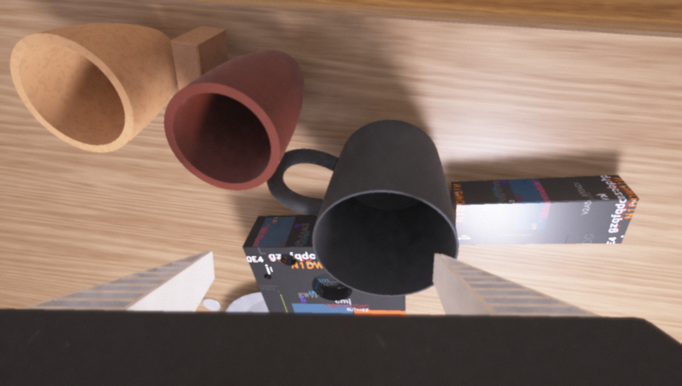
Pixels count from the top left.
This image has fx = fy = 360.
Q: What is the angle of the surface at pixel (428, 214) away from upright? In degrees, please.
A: 3
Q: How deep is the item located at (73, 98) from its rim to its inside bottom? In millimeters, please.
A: 66
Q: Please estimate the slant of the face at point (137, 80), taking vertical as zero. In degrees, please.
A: 3
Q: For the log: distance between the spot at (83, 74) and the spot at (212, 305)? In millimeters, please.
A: 266
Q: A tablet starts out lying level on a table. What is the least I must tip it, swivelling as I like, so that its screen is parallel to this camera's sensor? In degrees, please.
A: 37
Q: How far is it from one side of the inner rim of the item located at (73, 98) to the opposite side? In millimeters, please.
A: 53
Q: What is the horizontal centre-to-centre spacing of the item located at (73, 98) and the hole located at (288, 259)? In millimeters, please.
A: 166
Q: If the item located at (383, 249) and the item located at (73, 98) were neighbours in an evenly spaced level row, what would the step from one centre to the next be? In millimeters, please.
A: 176
